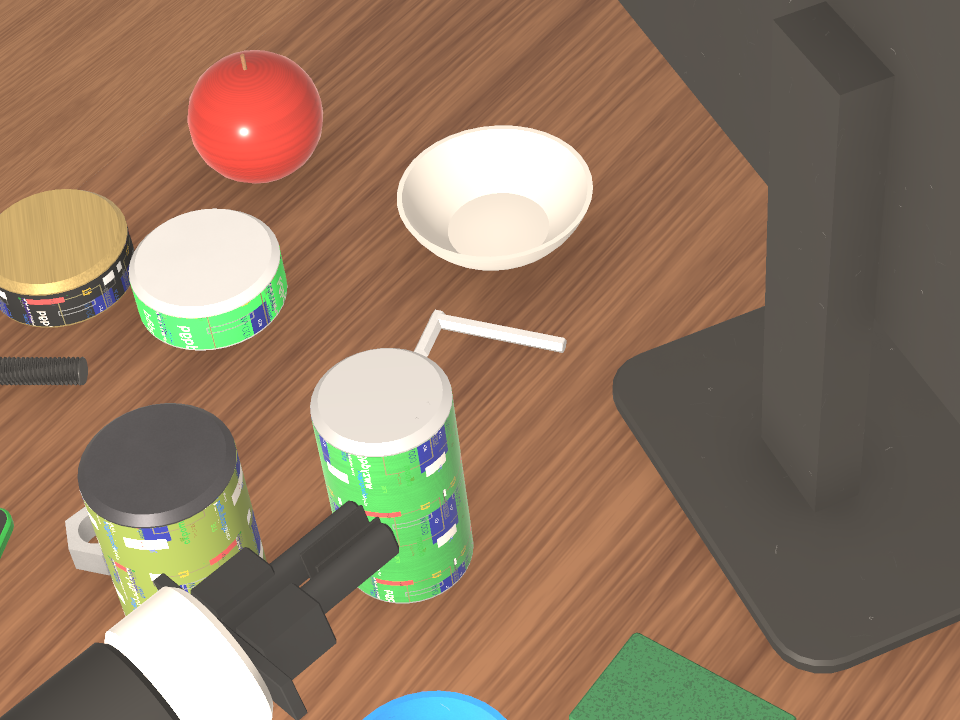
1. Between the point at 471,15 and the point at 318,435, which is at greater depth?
The point at 471,15.
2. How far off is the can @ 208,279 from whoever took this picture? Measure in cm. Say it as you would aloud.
One hundred thirteen centimetres.
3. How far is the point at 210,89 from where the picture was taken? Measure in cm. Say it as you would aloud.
One hundred nineteen centimetres.
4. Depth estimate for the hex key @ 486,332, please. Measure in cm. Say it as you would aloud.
One hundred twelve centimetres.
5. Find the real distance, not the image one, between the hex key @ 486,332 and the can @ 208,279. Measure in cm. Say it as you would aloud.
Sixteen centimetres.
